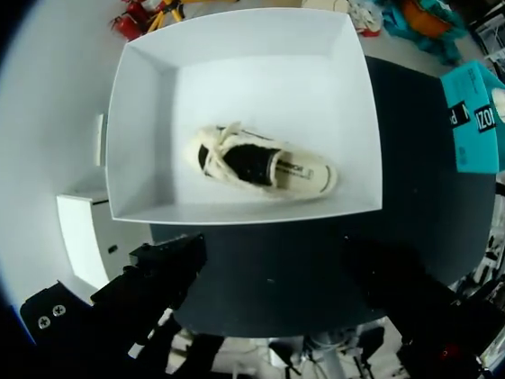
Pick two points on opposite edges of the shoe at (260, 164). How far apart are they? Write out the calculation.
Physical span ≈ 24.2 cm
Endpoints: (193, 137), (329, 192)
Span in pixels = √((329 - 193)² + (192 - 137)²) = 147 px
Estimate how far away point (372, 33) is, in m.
1.004
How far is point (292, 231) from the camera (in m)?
0.346
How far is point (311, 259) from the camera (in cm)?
34.7
